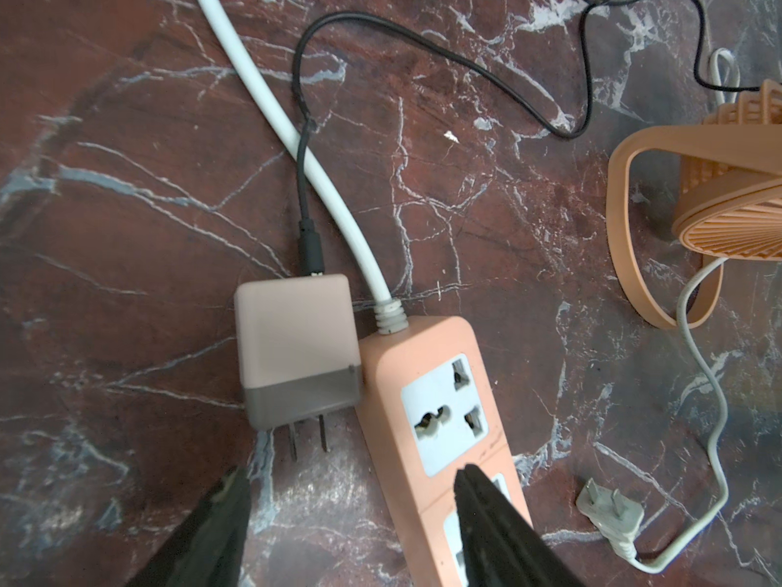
The forward distance from the fingertips along the gripper's pointing direction to the white plug is 4.8 centimeters.
For the fingers to point right at the white plug, the wrist-cam view says move down.
Projected onto the approach axis, the distance from the fingertips to the pink charger comes to 2.9 centimeters.
With respect to the gripper tips, the lateral displacement of the pink charger is 1.8 centimeters left.
To grasp the white plug, the jaws have to slide right.
In the end effector frame, the vertical misalignment between the approach axis and the pink charger is 2.1 centimeters up.
